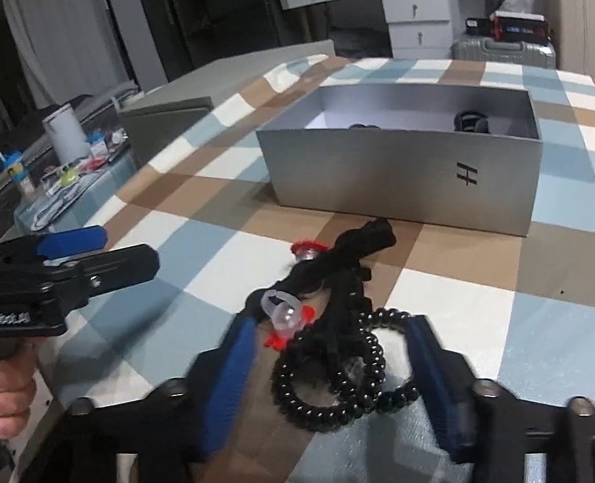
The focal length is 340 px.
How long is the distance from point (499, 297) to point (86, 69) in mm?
3609

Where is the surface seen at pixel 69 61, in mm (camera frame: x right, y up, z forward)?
(-2216, 1653, 2329)

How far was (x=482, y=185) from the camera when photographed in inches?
6.53

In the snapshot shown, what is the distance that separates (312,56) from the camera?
602 mm

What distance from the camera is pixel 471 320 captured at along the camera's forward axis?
14.5cm

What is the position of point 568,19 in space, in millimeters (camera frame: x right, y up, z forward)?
(1152, 980, 869)

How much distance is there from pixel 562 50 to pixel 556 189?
1503mm

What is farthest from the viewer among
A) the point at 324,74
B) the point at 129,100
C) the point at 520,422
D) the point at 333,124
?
the point at 129,100

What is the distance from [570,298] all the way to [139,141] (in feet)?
2.725

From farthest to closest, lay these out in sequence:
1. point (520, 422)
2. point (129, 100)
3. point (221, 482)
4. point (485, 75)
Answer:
point (129, 100), point (485, 75), point (221, 482), point (520, 422)

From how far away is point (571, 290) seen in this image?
133 millimetres

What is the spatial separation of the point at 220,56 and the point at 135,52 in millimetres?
1120

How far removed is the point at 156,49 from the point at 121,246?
2.910 m

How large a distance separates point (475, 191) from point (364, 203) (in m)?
0.075

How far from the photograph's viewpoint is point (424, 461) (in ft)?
0.340

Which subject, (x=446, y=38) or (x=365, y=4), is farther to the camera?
(x=365, y=4)

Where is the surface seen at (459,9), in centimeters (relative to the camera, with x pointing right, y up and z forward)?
(89.9, 134.9, 145.0)

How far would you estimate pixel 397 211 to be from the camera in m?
0.210

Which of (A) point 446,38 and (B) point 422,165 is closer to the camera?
(B) point 422,165

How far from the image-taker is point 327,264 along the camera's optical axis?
172mm

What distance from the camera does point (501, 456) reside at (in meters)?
0.048

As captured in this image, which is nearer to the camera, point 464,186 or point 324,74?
point 464,186

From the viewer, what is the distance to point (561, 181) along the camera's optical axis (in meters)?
0.197
